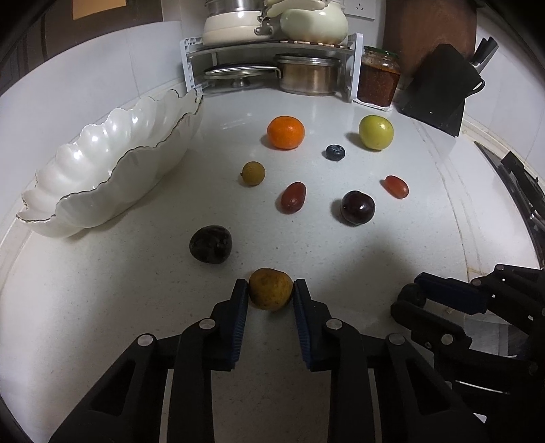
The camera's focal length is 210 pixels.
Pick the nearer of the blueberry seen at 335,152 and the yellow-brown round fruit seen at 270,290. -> yellow-brown round fruit
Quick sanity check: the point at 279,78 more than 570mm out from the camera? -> No.
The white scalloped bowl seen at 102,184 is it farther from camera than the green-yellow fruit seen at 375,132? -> No.
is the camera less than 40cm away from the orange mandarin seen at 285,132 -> Yes.
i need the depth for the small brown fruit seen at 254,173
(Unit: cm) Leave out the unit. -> 18
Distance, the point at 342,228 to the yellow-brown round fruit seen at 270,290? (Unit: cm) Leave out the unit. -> 8
